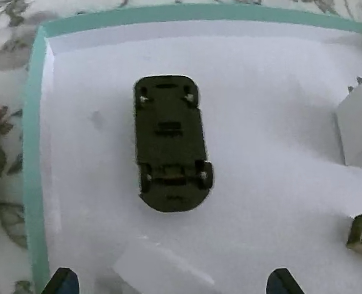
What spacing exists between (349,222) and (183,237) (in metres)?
0.11

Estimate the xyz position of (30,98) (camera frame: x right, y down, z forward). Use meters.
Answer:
(-0.082, -0.029, 0.150)

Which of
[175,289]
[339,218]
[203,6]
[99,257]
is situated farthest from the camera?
[203,6]

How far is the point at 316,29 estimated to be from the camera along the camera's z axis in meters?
0.22

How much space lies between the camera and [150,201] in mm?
136

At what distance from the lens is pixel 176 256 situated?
0.15 metres

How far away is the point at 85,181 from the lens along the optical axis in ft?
0.53

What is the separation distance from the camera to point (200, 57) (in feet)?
0.67

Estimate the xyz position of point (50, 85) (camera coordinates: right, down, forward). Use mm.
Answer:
(-84, -42, 181)

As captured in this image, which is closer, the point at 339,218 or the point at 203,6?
the point at 339,218

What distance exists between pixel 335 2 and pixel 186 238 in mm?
294

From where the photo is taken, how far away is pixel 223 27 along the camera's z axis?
0.690 ft

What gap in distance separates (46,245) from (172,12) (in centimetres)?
16.2

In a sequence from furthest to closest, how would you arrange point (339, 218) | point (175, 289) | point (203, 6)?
point (203, 6) → point (339, 218) → point (175, 289)

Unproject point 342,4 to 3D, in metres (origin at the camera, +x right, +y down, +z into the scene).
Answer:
(0.179, -0.167, 0.274)

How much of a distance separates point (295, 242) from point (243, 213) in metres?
0.04

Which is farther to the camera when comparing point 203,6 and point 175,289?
point 203,6

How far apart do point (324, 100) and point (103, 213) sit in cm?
17.3

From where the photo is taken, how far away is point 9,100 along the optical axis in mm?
180

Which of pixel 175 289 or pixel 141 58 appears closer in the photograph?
pixel 175 289

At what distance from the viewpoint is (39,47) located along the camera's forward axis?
0.17 m

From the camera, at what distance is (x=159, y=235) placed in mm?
152

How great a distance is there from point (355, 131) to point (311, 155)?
3.5 centimetres
